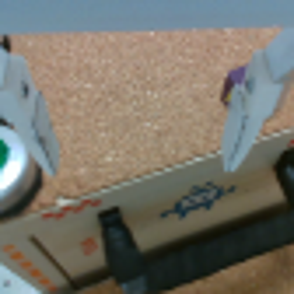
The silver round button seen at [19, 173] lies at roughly 267 mm from the camera.
